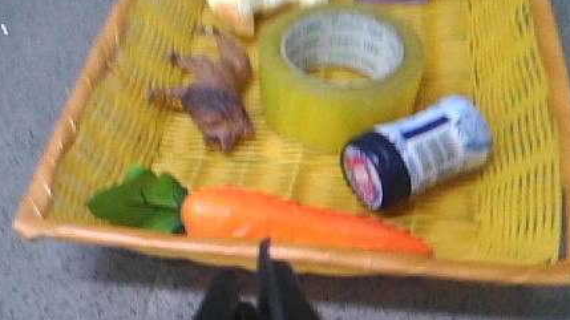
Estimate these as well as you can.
Q: Along the camera's left-right direction, which way would the yellow tape roll have to move to get farther from the green leaf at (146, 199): right or left?
1. left
2. right
A: 2. right
Q: If this image is rotated 90 degrees clockwise, would the yellow tape roll end up below or above the gripper?
1. below
2. above
A: 1. below
Q: Which half of the photo would a careless crop have to discard to lose the green leaf, right or left?
1. left
2. right
A: 1. left
